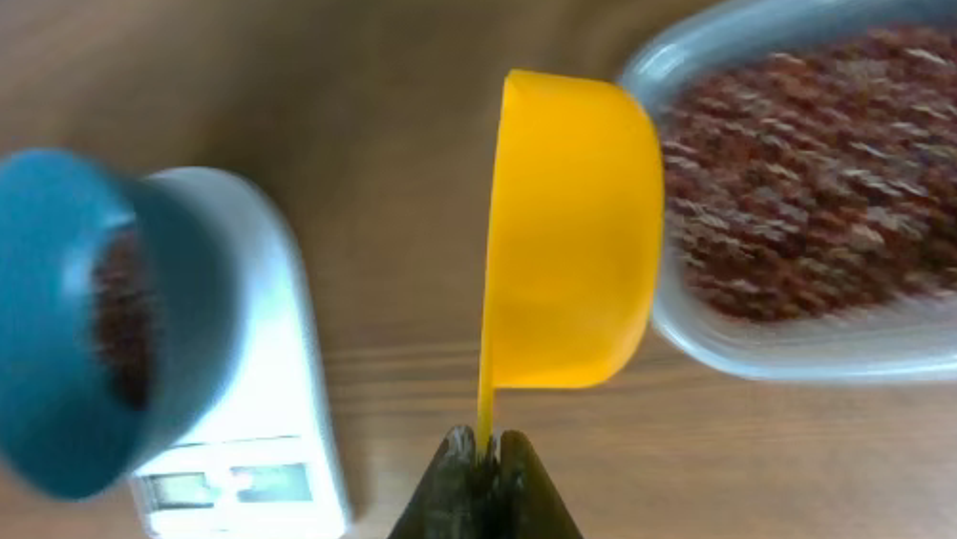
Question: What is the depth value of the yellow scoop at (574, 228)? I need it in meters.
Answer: About 0.097 meters from the camera.

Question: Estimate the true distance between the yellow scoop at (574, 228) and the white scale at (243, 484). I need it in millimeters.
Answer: It's about 334 millimeters.

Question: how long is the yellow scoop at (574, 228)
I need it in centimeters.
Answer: Roughly 5.3 centimeters at its longest.

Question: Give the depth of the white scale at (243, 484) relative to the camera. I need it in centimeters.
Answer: About 35.4 centimeters.

